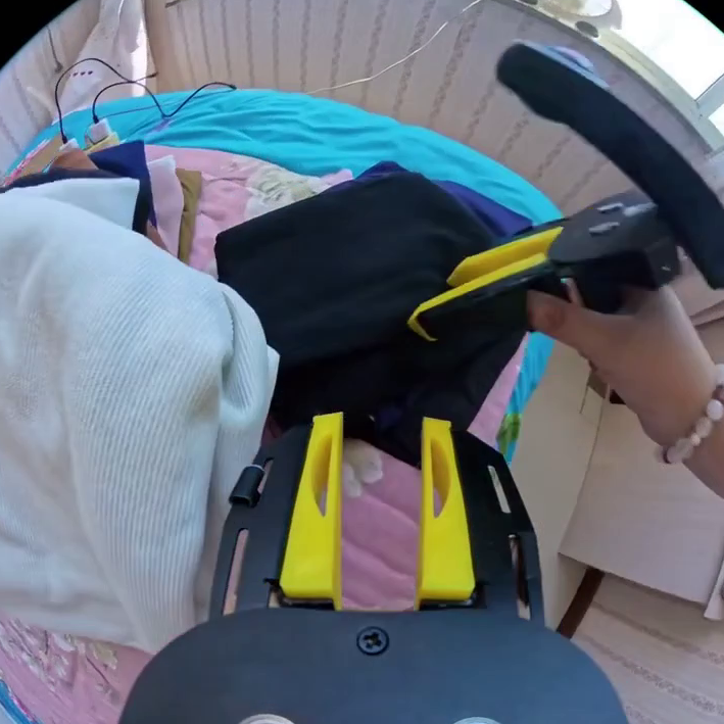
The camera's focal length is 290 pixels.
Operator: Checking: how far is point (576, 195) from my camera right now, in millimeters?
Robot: 826 millimeters.
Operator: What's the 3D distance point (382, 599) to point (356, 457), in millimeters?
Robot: 159 millimeters.
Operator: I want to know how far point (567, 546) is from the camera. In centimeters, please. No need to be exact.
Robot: 72 centimeters.
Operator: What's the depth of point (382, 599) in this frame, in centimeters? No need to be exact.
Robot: 23 centimeters.
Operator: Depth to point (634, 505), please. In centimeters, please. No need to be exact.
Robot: 55 centimeters.
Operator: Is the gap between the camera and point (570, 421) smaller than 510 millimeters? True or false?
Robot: False.
